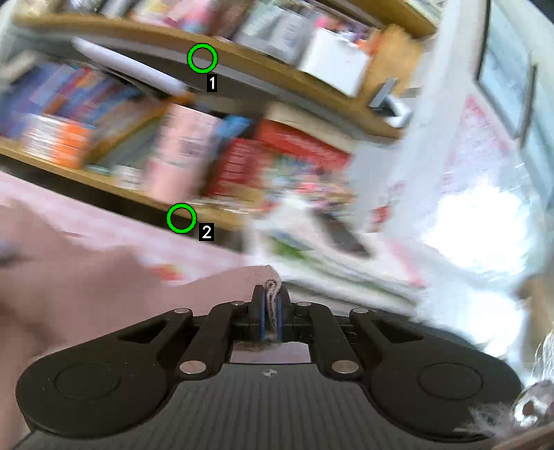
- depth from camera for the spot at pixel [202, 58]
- Roughly 41.5 cm
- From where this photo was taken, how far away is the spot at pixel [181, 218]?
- Roughly 45.0 cm
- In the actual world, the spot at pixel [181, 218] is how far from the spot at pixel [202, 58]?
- Roughly 31.9 cm
